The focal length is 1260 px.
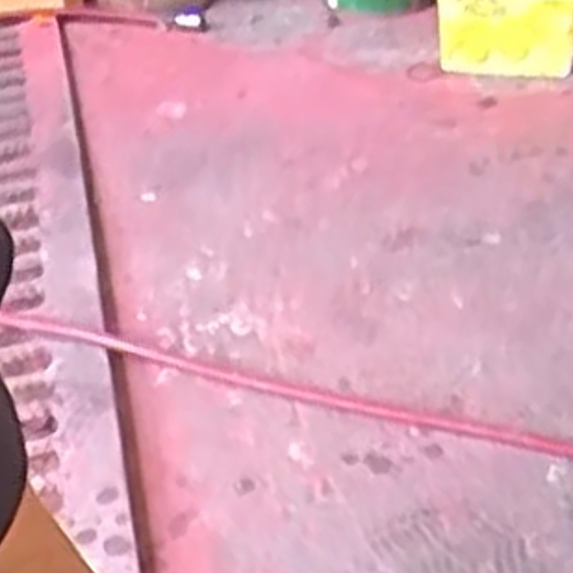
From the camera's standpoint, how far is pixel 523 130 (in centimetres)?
148.4

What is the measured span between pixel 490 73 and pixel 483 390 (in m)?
0.61

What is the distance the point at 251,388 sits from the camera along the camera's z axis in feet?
3.63

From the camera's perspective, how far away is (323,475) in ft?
3.35

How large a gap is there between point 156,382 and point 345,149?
45.8 cm

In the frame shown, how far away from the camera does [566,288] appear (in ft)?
4.03

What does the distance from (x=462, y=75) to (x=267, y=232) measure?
0.40m

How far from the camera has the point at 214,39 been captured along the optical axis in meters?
1.72

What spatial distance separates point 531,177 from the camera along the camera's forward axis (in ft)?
4.63

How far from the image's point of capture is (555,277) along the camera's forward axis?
1.24 m

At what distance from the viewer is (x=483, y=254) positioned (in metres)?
1.27

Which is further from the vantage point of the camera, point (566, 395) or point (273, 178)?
point (273, 178)

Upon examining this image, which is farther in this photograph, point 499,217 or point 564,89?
point 564,89

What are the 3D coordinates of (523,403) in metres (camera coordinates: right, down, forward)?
(0.206, 0.101, 1.079)

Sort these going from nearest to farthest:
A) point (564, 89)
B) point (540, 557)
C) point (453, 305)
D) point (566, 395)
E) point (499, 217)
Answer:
point (540, 557), point (566, 395), point (453, 305), point (499, 217), point (564, 89)

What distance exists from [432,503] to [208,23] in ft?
3.11

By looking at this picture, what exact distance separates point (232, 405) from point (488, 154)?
520 mm

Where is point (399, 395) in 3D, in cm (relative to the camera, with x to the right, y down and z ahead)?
(9.8, 9.5, 108.5)

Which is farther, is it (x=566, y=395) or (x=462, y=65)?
(x=462, y=65)

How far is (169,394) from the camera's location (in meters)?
1.11

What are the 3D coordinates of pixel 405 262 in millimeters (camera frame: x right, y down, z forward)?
(119, -24, 1257)

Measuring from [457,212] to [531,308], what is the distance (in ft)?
0.58

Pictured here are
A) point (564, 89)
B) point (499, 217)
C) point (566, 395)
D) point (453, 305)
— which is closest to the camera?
point (566, 395)
